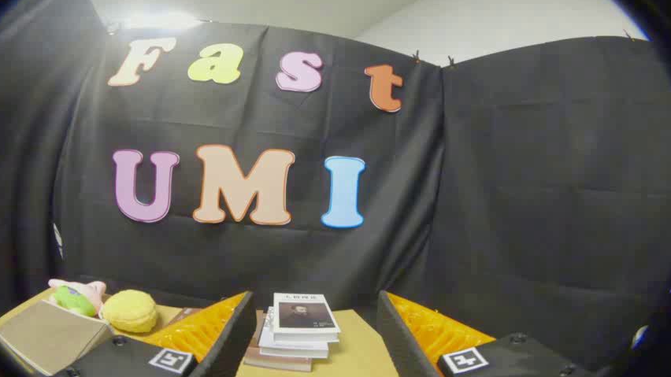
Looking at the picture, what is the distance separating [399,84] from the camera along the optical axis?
3.846ft

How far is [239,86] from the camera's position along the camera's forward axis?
97.4cm

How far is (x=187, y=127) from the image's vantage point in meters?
0.91

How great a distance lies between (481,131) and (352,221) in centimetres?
73.5

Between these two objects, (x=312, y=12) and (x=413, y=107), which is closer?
(x=413, y=107)

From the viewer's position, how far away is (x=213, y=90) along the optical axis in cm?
94.9

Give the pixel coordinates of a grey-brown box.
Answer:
[51,335]

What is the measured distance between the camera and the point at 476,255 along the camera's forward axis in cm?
92.1

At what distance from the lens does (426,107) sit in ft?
3.91

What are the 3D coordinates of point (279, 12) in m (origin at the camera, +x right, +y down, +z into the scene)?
(-0.622, -2.375, 2.306)

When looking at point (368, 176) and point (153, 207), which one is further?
point (368, 176)

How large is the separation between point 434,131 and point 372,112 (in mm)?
318

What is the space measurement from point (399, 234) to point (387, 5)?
2.77 metres

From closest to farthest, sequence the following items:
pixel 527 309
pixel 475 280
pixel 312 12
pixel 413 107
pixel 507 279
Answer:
1. pixel 527 309
2. pixel 507 279
3. pixel 475 280
4. pixel 413 107
5. pixel 312 12

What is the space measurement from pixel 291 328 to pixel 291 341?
0.126 ft

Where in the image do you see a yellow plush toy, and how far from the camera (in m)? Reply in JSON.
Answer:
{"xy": [129, 311], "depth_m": 0.430}

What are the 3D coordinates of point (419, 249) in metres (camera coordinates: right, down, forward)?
(0.401, 0.332, 1.154)

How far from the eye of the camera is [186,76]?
3.004 feet

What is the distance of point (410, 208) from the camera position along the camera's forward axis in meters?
1.14
